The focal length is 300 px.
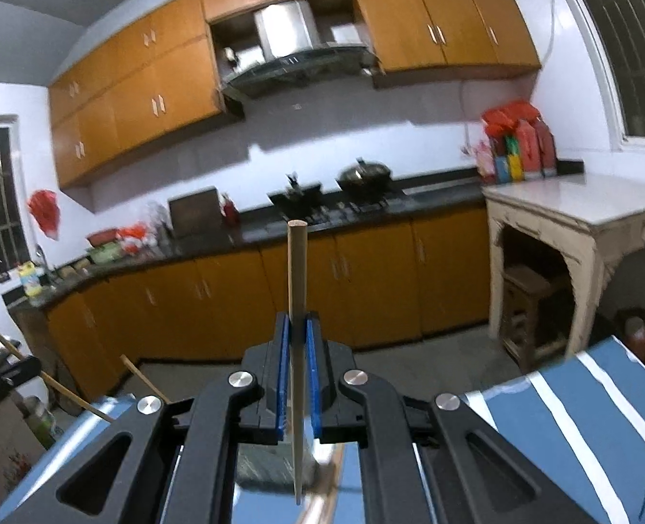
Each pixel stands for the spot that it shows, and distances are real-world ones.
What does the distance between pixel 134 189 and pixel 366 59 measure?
1.99 metres

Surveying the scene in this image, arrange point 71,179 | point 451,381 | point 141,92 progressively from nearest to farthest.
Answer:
point 451,381, point 141,92, point 71,179

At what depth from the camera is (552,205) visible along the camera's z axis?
2.485ft

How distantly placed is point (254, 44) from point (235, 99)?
48.0cm

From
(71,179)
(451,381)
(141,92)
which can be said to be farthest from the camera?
(71,179)

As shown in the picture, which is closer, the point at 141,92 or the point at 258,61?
the point at 258,61

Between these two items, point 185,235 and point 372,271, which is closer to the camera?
point 372,271

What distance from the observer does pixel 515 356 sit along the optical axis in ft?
3.85

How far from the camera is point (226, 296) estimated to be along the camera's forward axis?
5.191ft

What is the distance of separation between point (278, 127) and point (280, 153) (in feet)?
0.60

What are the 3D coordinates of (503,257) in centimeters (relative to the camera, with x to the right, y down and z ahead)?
(91.9, -1.2, 130.7)

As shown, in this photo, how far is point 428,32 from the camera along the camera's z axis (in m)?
1.23

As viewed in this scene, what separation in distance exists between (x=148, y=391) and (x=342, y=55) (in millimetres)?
2297

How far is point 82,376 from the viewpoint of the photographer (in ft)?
4.08

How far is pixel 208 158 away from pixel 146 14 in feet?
4.08

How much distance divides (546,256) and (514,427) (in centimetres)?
124.8

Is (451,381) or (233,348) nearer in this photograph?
(451,381)

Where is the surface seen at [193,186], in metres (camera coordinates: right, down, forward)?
(-0.943, -0.551, 1.984)

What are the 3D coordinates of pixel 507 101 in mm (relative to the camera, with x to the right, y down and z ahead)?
(1377, -1129, 1617)

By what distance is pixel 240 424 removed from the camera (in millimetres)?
61

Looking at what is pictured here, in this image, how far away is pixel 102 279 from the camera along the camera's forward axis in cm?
160.5

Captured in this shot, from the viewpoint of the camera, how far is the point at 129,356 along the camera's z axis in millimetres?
1723

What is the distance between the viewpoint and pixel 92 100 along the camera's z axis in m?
1.44
